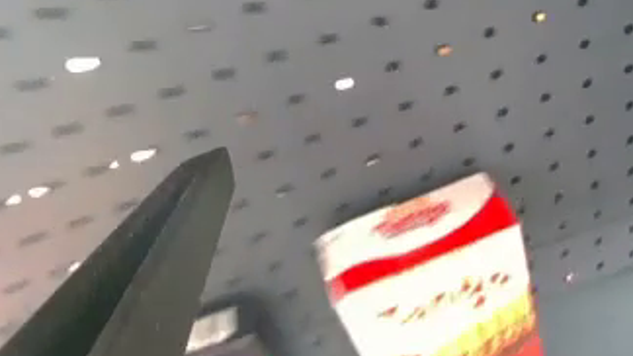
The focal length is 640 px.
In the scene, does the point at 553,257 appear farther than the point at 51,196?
Yes

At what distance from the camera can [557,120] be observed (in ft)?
1.124

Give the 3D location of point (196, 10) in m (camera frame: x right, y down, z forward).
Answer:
(-0.048, -0.069, 0.282)

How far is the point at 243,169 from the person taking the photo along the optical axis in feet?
1.100

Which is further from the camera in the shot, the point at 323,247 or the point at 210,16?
the point at 323,247

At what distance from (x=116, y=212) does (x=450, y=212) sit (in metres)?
0.168

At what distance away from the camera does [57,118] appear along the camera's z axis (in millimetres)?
304

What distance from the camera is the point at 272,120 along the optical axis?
32.0 centimetres

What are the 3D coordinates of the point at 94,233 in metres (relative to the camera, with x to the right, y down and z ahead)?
(-0.110, 0.029, 0.348)

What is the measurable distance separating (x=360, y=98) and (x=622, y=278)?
24.4 centimetres

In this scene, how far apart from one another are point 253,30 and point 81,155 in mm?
100

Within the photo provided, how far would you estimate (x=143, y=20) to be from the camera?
0.282 meters

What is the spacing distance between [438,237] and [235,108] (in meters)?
0.116

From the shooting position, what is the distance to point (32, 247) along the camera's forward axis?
0.346 m

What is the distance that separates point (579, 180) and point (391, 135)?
127mm

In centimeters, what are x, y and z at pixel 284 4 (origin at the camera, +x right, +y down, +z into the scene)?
(-1.3, -7.4, 28.5)

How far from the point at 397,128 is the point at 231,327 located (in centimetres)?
14.3

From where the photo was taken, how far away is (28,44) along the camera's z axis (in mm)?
282

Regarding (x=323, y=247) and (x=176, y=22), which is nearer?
(x=176, y=22)

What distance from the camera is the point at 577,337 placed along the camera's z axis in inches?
15.77

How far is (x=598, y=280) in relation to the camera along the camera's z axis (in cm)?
42.5
